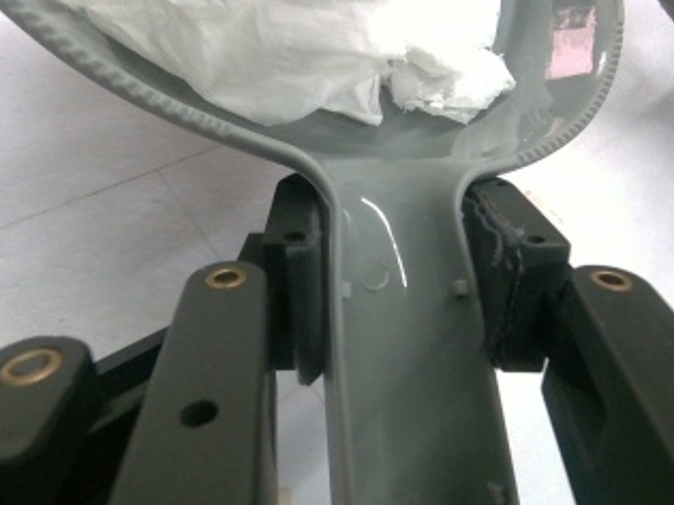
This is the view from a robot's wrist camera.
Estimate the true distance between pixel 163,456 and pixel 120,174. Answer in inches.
About 5.4 inches.

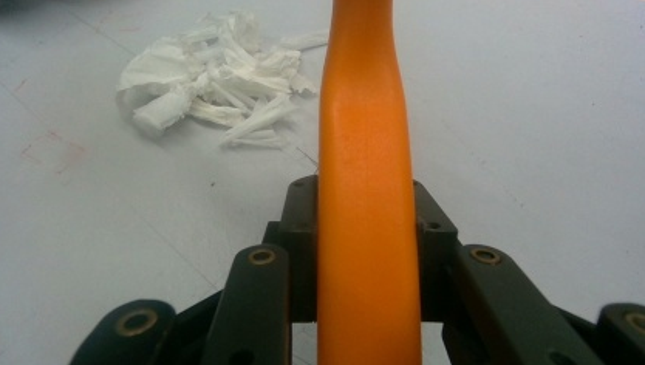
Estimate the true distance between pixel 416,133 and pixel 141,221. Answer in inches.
About 7.5 inches.

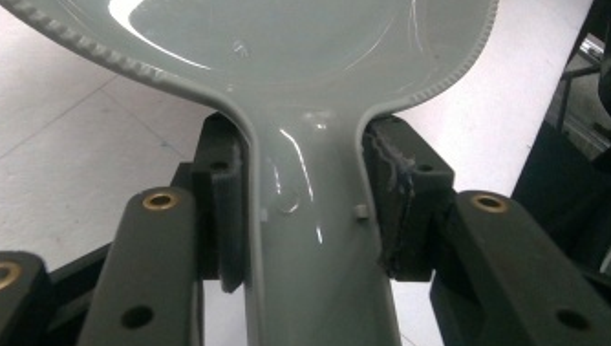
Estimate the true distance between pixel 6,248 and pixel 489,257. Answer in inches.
About 6.3 inches.

